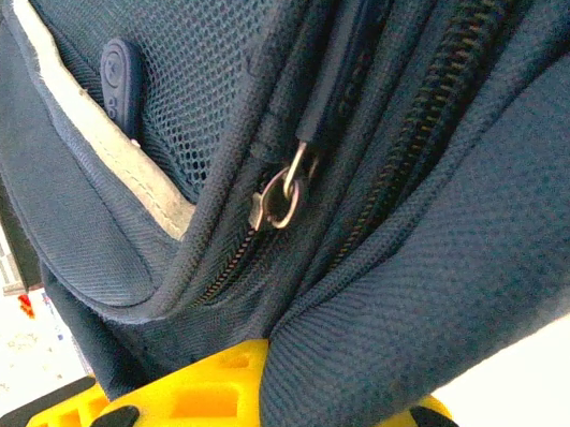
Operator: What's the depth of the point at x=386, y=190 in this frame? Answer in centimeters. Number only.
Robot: 8
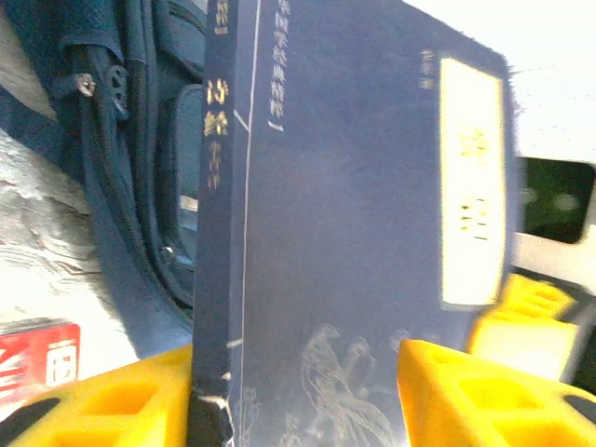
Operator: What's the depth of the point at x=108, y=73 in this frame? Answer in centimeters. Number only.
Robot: 23
